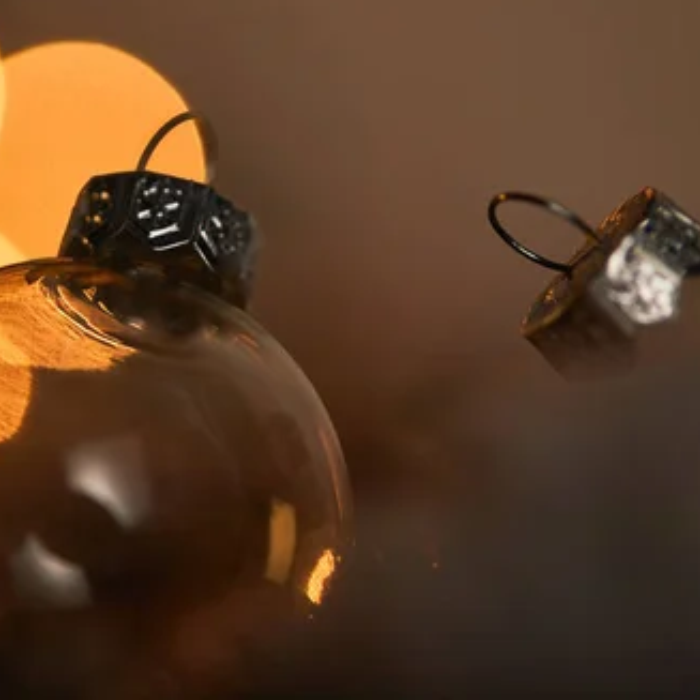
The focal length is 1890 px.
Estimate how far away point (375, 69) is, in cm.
21.2
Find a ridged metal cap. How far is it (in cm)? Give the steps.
Pixel: (615, 281)
Endpoints: (540, 352), (688, 215)
Apparent size = √((688 − 540)² + (352 − 215)²) = 202 px
Real size ≈ 1.5 cm
Depth = focal length × real size ÷ apparent size = 1890 × 1.5 ÷ 202 = 14.0 cm
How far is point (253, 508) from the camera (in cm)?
14.0
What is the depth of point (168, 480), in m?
0.137
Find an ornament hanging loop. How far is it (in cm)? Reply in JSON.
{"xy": [544, 206], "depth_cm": 14.9}
